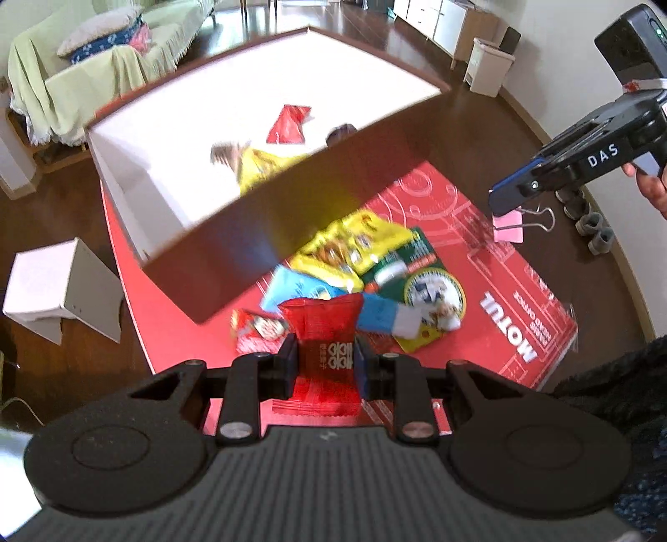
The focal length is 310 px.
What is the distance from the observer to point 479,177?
4.455ft

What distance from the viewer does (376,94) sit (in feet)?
1.217

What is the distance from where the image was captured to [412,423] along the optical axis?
6.3cm

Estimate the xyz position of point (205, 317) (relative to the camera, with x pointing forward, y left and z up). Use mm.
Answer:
(267, 112, -48)

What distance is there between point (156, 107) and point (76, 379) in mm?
1009

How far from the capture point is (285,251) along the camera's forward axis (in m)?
0.290

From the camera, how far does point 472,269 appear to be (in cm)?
31.1

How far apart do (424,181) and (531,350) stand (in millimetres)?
238

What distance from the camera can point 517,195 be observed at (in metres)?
0.179

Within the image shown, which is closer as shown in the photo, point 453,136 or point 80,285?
point 80,285

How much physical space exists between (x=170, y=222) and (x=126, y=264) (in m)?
0.072

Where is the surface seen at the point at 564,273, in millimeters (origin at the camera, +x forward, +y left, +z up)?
(1127, -1086, -35)

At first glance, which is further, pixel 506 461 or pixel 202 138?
pixel 202 138

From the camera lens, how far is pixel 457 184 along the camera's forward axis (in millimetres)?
1321

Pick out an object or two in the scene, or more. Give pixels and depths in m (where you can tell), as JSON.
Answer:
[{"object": "green cover", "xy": [85, 66]}, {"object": "brown box", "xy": [234, 254], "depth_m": 0.232}, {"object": "red snack packet", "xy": [323, 333], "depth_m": 0.152}, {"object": "white stool", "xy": [62, 287], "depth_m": 0.606}, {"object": "white bin", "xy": [487, 67], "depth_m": 1.624}, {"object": "red mat", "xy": [479, 249], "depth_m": 0.323}]

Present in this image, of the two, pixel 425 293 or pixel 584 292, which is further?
pixel 584 292

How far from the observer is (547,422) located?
0.053m

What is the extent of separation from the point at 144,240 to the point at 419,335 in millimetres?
281
